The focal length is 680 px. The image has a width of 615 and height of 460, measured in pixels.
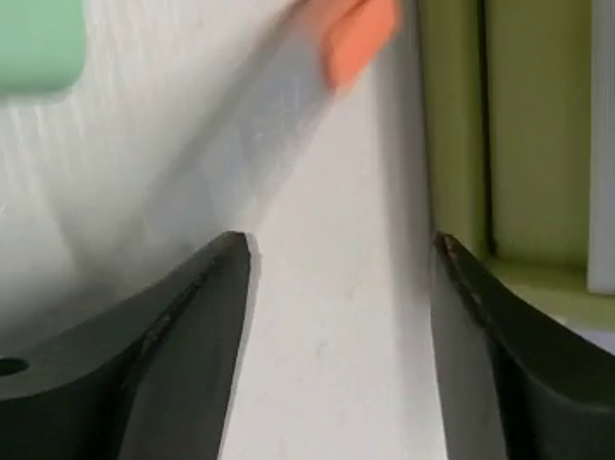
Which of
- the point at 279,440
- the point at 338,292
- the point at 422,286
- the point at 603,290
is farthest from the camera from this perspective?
the point at 422,286

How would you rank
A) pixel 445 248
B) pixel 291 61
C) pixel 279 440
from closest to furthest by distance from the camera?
1. pixel 445 248
2. pixel 291 61
3. pixel 279 440

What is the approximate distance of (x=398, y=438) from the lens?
275 mm

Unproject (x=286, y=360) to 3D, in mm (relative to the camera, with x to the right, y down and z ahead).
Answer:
(-6, 37, 199)

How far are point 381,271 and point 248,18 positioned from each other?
11.2 cm

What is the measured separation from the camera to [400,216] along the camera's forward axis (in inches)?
10.06

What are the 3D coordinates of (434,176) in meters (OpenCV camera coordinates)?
(0.052, -0.022, 0.271)

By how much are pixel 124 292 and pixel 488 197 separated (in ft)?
0.586

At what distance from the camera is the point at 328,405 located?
0.222m

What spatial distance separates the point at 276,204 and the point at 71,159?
67mm

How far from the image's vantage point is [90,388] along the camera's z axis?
71 millimetres

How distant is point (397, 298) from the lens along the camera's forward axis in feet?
0.853

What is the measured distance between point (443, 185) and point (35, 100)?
0.597 feet

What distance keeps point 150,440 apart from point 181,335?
0.055 feet

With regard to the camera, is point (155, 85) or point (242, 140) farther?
point (242, 140)

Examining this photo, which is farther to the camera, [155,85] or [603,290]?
[603,290]

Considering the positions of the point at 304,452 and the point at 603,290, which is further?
the point at 603,290

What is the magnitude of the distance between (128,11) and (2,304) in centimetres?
6.0

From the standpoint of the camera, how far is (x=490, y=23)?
24.8cm

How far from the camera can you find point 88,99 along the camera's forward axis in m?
0.130

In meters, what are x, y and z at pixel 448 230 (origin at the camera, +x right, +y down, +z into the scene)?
(0.059, 0.000, 0.278)

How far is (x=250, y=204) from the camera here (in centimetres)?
17.6

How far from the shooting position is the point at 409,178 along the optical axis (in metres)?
0.258
